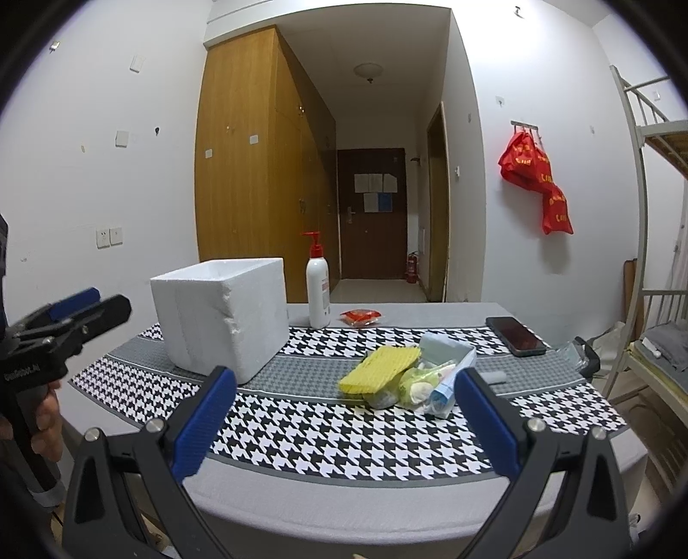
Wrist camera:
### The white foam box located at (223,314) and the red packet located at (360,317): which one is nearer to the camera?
the white foam box

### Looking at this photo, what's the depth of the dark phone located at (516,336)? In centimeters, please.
42.9 cm

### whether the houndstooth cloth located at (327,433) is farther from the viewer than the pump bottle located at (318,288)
no

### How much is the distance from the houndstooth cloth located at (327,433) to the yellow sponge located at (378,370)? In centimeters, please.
10.5 cm

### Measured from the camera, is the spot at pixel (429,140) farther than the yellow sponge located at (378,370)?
yes

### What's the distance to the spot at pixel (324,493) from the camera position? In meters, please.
0.187 m

